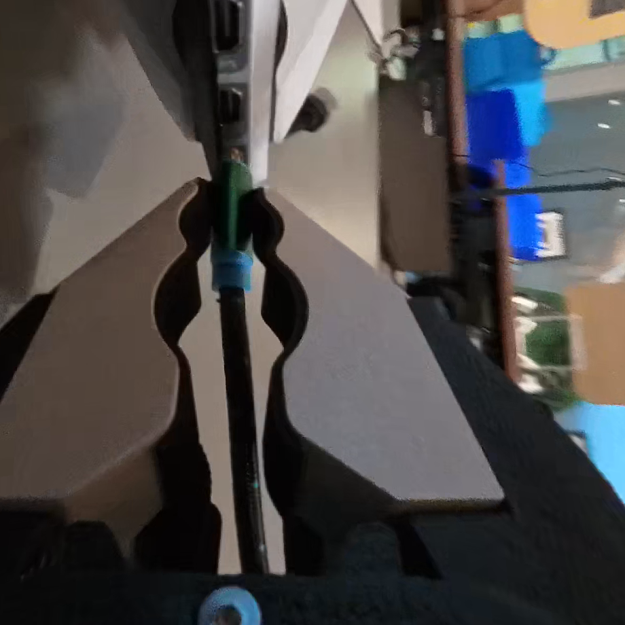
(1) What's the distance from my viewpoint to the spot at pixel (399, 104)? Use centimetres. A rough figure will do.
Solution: 70 cm.
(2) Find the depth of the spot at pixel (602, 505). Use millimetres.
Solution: 73 mm.
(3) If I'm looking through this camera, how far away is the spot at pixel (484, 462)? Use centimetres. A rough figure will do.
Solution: 7 cm.
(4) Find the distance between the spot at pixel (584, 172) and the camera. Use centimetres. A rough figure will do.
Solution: 387 cm.
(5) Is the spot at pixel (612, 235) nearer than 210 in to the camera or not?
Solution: Yes.
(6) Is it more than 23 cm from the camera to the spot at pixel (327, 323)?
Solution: No.
